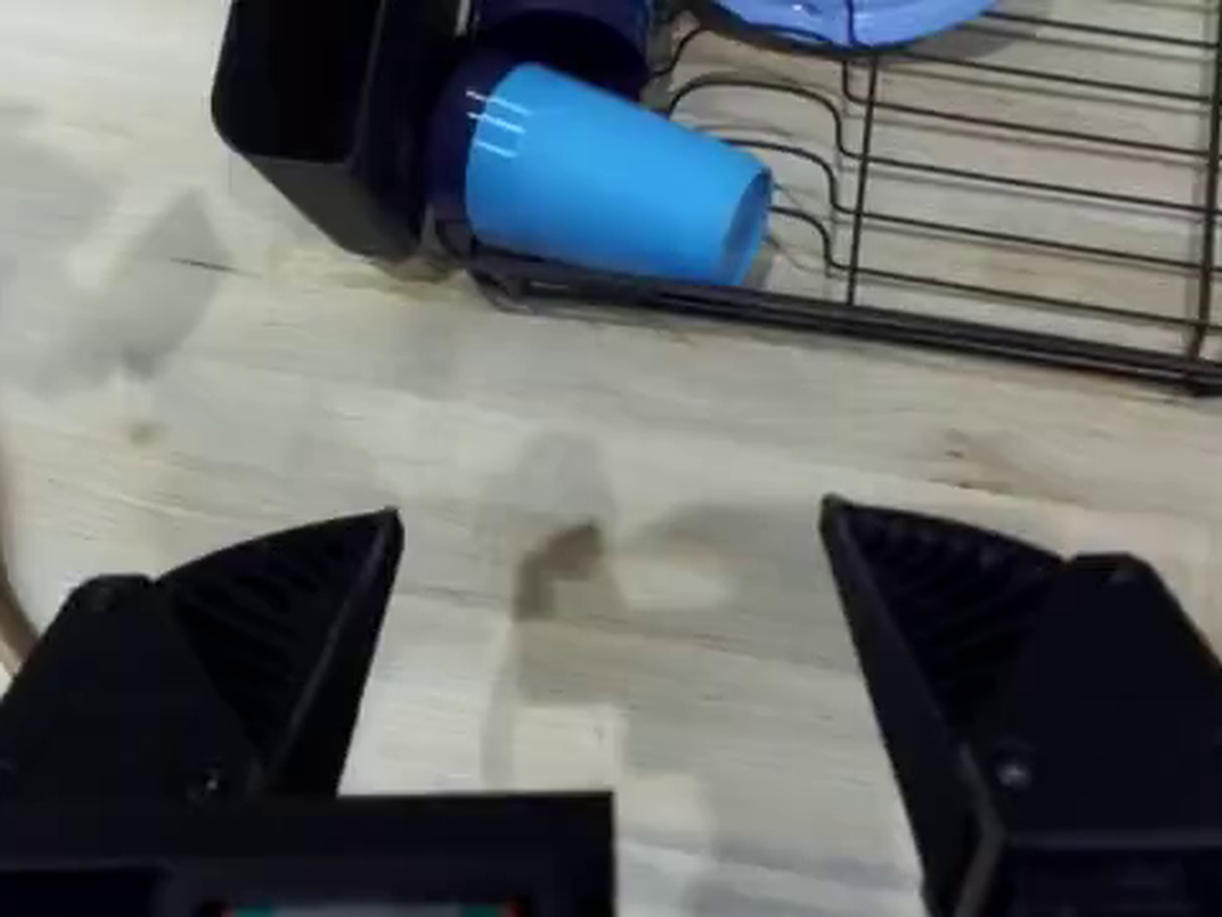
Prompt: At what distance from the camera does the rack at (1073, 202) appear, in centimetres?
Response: Roughly 44.4 centimetres from the viewpoint.

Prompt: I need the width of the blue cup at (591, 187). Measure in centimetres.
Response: 6.3 centimetres or so.

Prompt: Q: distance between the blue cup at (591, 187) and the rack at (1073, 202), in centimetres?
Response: Straight line: 25.1 centimetres.

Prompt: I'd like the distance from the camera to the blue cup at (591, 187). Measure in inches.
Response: I'd estimate 13.5 inches.

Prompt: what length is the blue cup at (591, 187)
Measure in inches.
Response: About 5.2 inches, I think.

